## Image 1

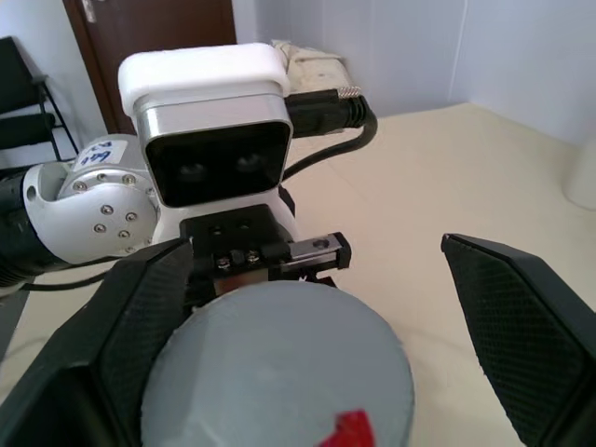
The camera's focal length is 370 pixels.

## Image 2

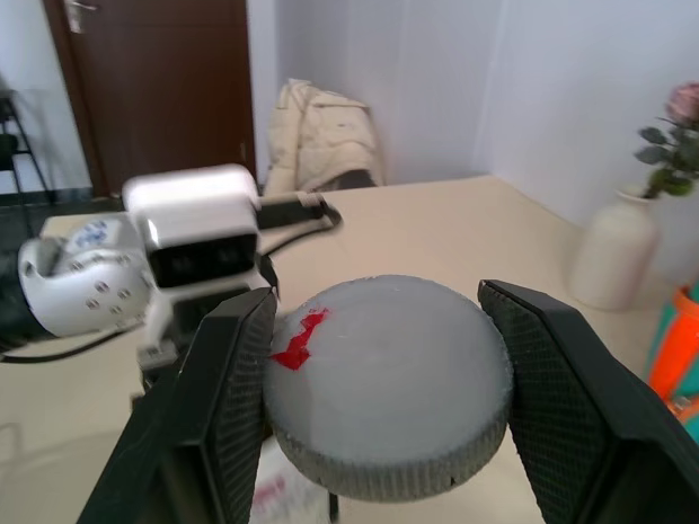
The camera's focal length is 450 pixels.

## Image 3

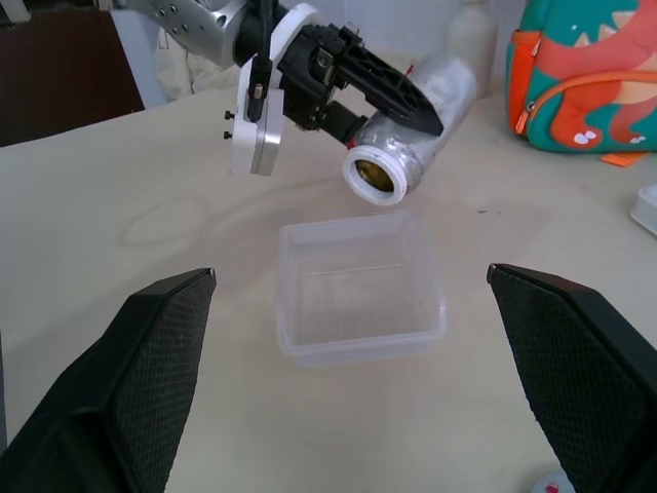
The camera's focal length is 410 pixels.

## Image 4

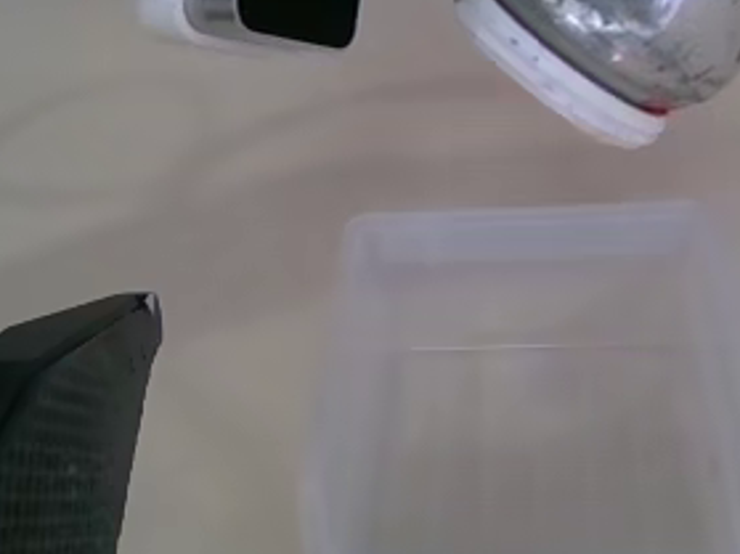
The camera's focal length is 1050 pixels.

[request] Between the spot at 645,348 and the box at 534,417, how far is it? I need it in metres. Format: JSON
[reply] {"answer_m": 0.041}
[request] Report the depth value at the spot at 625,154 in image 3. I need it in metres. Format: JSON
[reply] {"answer_m": 0.431}
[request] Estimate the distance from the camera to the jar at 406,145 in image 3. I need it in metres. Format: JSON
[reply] {"answer_m": 0.258}
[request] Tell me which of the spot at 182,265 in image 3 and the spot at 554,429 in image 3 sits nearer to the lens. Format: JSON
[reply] {"answer": "spot at 554,429 in image 3"}
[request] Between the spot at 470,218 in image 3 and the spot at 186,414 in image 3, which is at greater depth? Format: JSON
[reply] {"answer": "spot at 470,218 in image 3"}
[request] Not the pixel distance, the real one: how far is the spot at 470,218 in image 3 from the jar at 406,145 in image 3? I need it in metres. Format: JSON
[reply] {"answer_m": 0.144}
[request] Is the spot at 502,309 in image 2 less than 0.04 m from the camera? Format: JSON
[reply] {"answer": false}
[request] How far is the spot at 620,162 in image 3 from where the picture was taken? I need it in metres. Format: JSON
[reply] {"answer_m": 0.418}
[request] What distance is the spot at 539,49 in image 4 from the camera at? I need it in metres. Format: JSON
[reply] {"answer_m": 0.182}
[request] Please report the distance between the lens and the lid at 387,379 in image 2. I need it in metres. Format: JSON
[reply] {"answer_m": 0.084}
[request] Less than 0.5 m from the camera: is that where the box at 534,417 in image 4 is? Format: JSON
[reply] {"answer": true}
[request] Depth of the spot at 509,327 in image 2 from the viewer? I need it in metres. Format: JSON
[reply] {"answer_m": 0.093}
